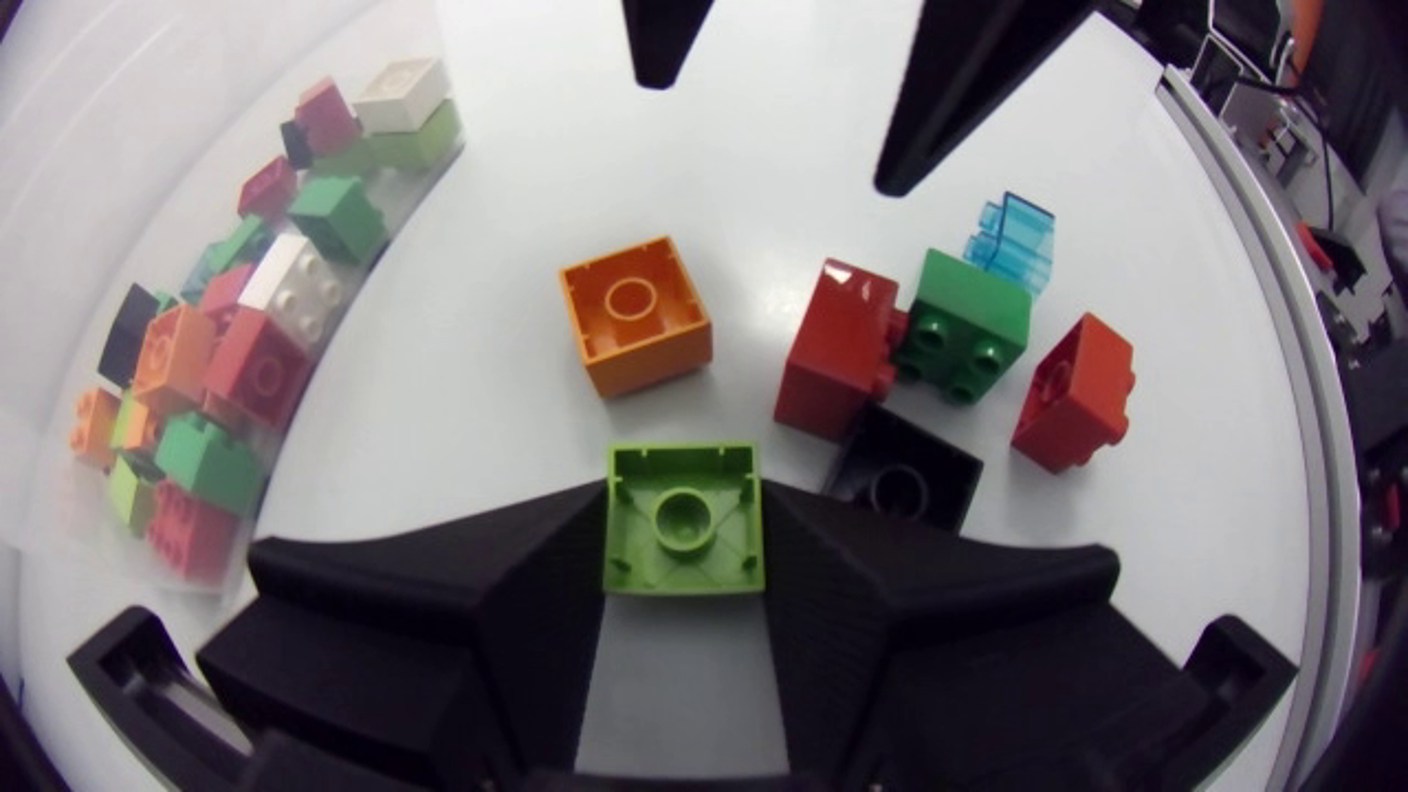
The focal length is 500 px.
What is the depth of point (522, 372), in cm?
14.1
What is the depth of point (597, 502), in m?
0.088
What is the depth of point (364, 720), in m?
0.026
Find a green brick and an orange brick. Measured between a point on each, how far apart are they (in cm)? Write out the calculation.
Green brick: pixel (683, 507), depth ≈ 10.6 cm
Orange brick: pixel (643, 328), depth ≈ 12.3 cm
Difference in the image plane ≈ 4.1 cm
Depth difference = 12.3 − 10.6 = 1.7 cm
Straight-line distance = √(difference in the image plane² + depth difference²) = √(4.1² + 1.7²) = 4.4 cm
